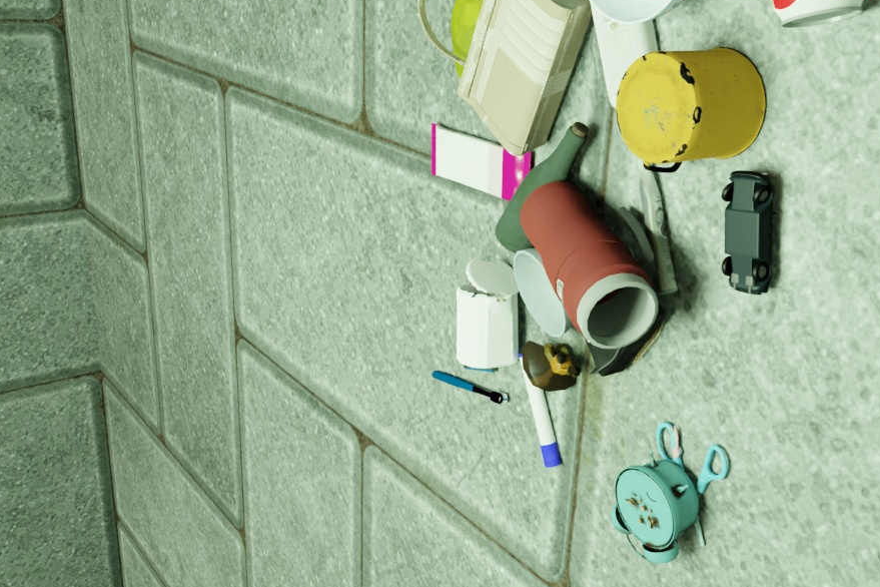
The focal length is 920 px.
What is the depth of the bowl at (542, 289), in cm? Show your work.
Opposite edges: (518, 251), (558, 337)
Real size ≈ 10.7 cm
Size in pixels = sqrt((558 - 518)^2 + (337 - 251)^2) = 95 px
Depth = focal length * real size / size in pixels = 920 * 10.7 / 95 = 103.6 cm
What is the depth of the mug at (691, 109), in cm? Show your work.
Opposite edges: (615, 109), (766, 109)
Real size ≈ 13.6 cm
Size in pixels = 766 - 615 = 151 px
Depth = focal length * real size / size in pixels = 920 * 13.6 / 151 = 82.9 cm
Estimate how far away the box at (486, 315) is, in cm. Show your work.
Opposite edges: (487, 260), (485, 370)
Real size ≈ 13.4 cm
Size in pixels = sqrt((487 - 485)^2 + (370 - 260)^2) = 110 px
Depth = focal length * real size / size in pixels = 920 * 13.4 / 110 = 112.1 cm
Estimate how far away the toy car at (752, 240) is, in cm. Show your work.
Opposite edges: (748, 170), (748, 293)
Real size ≈ 11.0 cm
Size in pixels = 293 - 170 = 123 px
Depth = focal length * real size / size in pixels = 920 * 11.0 / 123 = 82.3 cm
